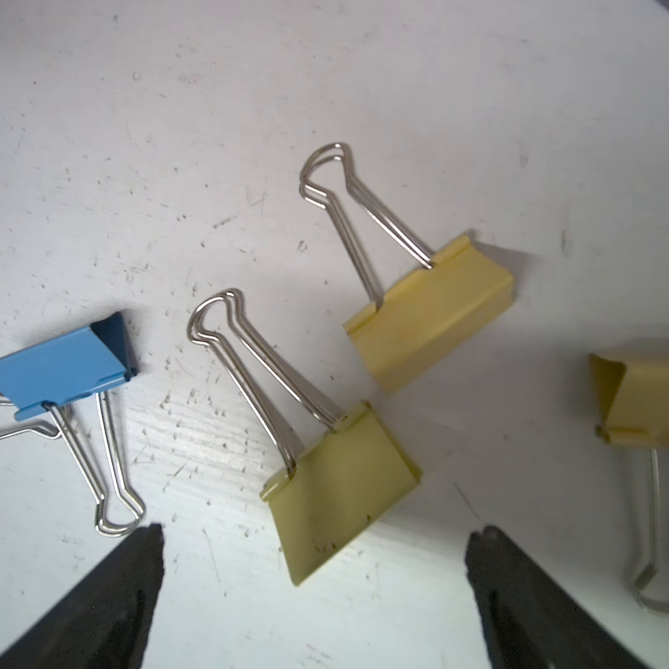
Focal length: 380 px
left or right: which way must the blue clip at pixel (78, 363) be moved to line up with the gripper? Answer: right
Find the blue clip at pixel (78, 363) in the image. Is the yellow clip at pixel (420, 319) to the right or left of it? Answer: right
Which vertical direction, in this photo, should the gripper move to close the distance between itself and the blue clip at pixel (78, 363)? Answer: up
